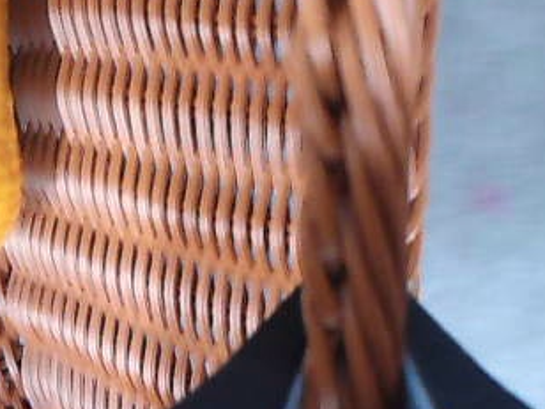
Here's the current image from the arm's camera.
Operator: Which is the more faraway one, point (50, 135) or point (248, 328)?
[A] point (248, 328)
[B] point (50, 135)
Robot: B
Operator: Say the depth of the basket at (170, 77).
[A] 37.6 cm
[B] 19.0 cm
[C] 26.7 cm
[D] 52.9 cm
Robot: B
Operator: I'd like the distance from the camera to point (75, 124).
[A] 21.4 cm
[B] 30.1 cm
[C] 42.4 cm
[D] 59.6 cm
Robot: A
Operator: depth of point (4, 326)
[A] 7.2 cm
[B] 13.6 cm
[C] 48.1 cm
[D] 25.6 cm
Robot: D
Operator: Could you figure out which of point (360, 314) and point (443, 220) is farther away?
[A] point (443, 220)
[B] point (360, 314)
Robot: A
Operator: How far is it from point (75, 124) over to the basket at (170, 77)?
[A] 3.8 cm
[B] 7.4 cm
[C] 2.7 cm
[D] 5.3 cm
Robot: A
Operator: 4 cm — is point (351, 20) closer than that to the camera?
[A] Yes
[B] No
Robot: B
